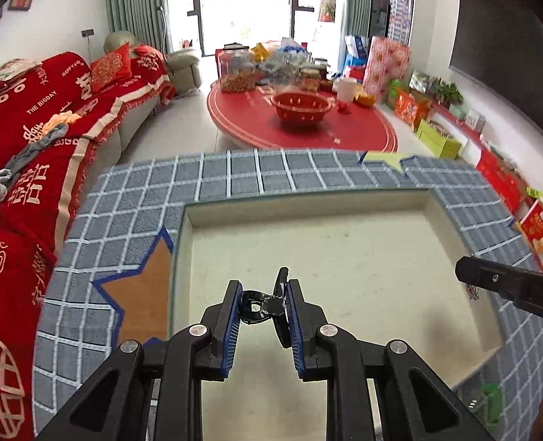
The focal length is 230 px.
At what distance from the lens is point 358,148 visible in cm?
57.6

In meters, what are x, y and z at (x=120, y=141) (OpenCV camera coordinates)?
(-0.845, -0.455, 1.035)

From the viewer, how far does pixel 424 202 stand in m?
0.246

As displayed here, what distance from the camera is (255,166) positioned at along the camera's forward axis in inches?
12.04

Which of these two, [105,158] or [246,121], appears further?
[105,158]

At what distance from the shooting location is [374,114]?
76.4cm

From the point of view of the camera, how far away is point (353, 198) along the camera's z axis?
9.07 inches

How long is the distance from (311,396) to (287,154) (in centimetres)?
29.9

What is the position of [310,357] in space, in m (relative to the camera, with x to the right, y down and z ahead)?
(0.013, 0.045, 0.066)

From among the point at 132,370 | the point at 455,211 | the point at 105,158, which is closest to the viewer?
the point at 132,370

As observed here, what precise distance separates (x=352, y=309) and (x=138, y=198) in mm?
280

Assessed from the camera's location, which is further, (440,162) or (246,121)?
(246,121)

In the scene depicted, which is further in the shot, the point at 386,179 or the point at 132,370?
the point at 386,179

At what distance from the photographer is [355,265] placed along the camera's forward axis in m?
0.204

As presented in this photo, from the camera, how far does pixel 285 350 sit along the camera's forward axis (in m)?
0.153

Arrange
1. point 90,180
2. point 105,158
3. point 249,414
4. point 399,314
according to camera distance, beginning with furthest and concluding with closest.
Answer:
point 105,158, point 90,180, point 399,314, point 249,414

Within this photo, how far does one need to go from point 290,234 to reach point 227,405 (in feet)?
0.541

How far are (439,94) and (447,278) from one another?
93.71 inches

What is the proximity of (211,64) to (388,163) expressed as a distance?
3.788 m

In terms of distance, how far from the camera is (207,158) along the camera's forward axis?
1.038 feet

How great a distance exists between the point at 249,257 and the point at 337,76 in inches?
130.17

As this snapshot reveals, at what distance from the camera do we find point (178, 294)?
0.157m

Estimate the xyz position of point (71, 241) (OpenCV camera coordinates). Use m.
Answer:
(-0.257, 0.025, 0.211)
